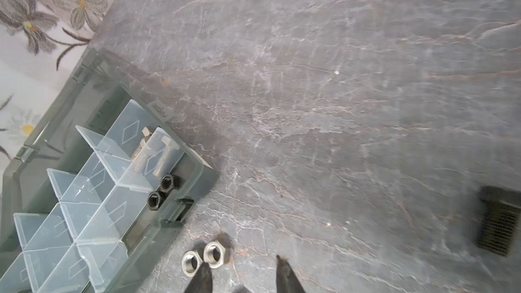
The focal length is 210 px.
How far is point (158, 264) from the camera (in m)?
0.242
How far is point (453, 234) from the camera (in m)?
0.154
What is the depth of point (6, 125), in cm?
43.5
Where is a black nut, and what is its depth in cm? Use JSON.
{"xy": [170, 181], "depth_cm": 26.0}
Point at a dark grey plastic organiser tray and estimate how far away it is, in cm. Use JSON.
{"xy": [92, 251], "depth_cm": 22.2}
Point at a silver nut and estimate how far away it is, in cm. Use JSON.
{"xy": [215, 254], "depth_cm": 21.9}
